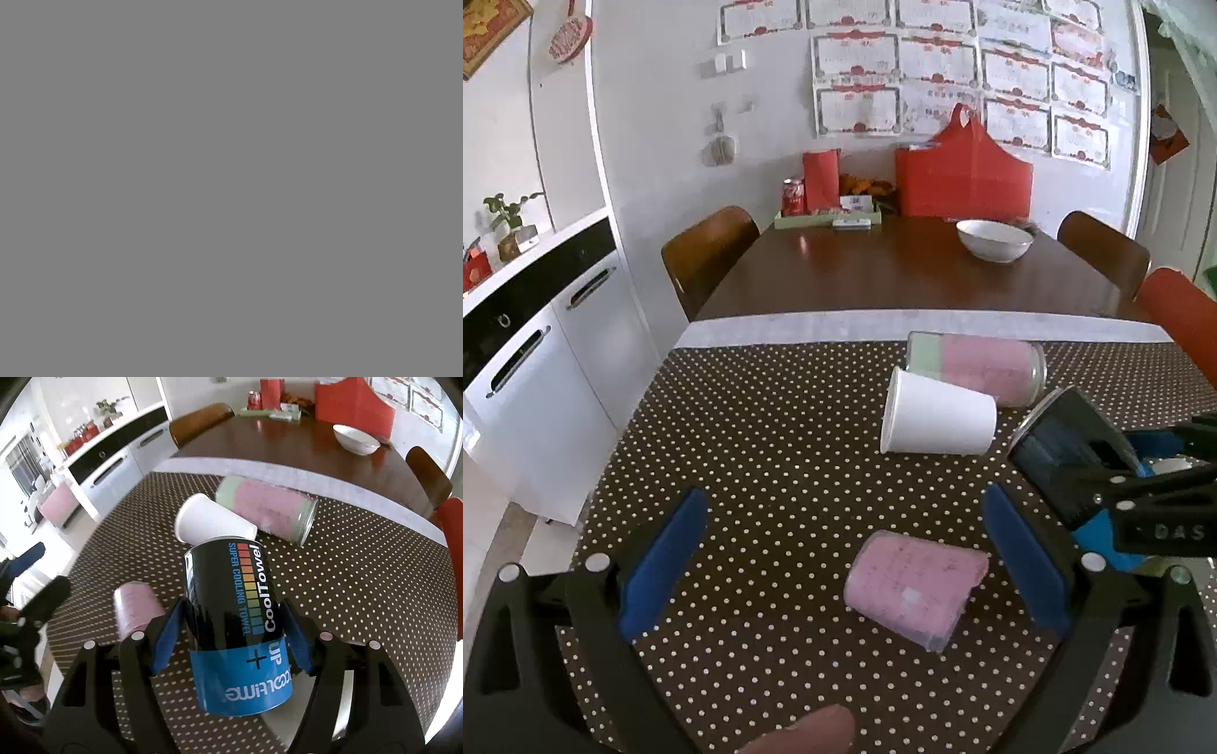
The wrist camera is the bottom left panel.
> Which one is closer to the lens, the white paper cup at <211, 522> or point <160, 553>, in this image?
The white paper cup at <211, 522>
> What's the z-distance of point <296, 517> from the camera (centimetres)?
19.6 cm
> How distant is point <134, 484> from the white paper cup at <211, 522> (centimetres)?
119.3 cm
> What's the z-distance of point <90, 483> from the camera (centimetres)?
73.9 cm
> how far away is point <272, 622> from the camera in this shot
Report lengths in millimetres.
96 mm
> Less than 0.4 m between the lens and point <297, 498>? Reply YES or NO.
YES
